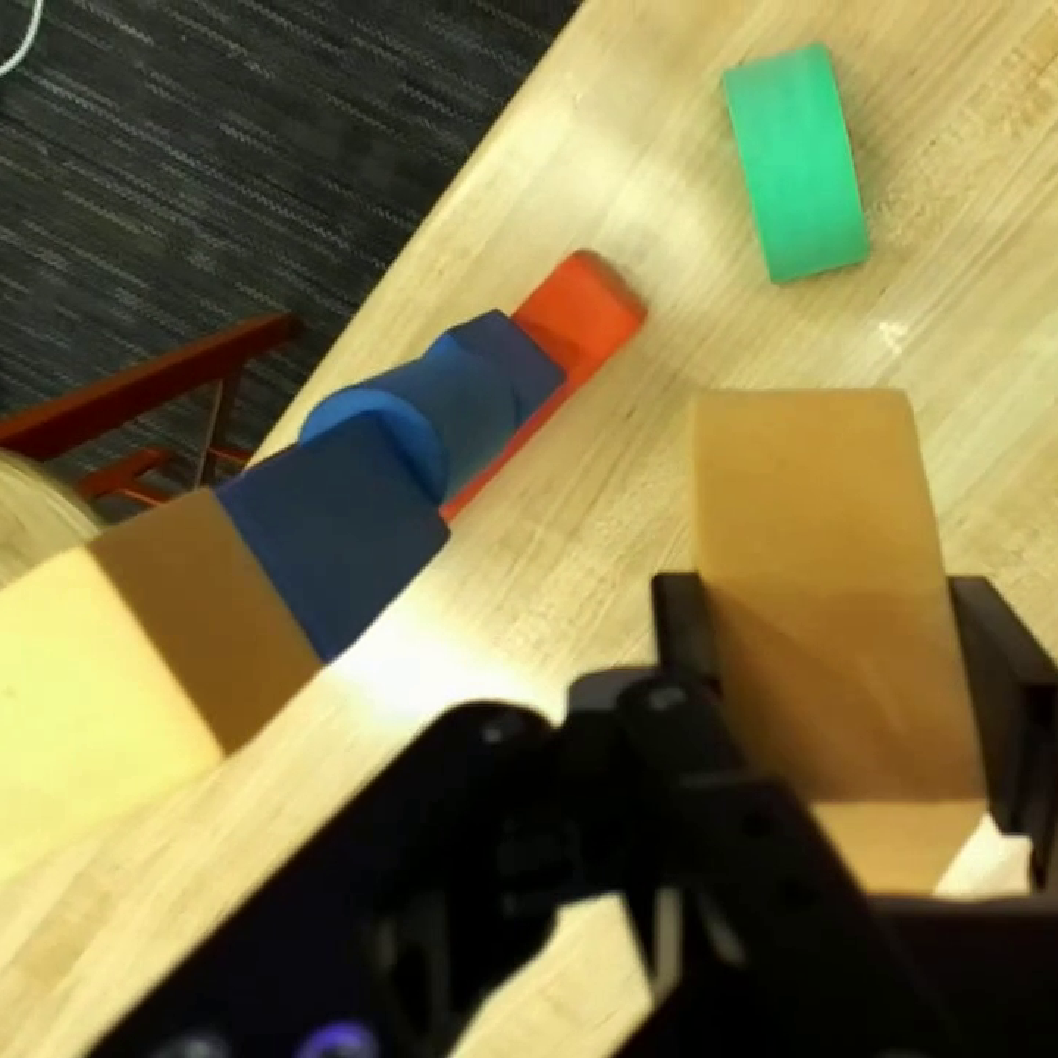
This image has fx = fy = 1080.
[INFO] true width of the green half-round block seen at column 779, row 90: 4 cm.
[INFO] the green half-round block seen at column 779, row 90 longest dimension: 8 cm.
[INFO] the green half-round block seen at column 779, row 90 distance from viewpoint: 37 cm.
